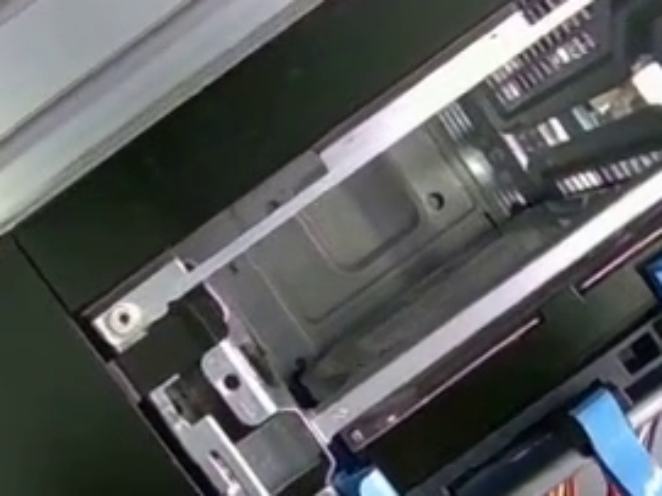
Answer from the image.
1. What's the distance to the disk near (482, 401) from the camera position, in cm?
19.3 centimetres
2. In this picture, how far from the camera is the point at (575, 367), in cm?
19.6 centimetres
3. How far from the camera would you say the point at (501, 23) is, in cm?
18.1 centimetres
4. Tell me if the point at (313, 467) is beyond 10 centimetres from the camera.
yes
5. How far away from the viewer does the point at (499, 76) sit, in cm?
31.8 centimetres
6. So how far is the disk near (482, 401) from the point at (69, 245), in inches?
3.4 inches
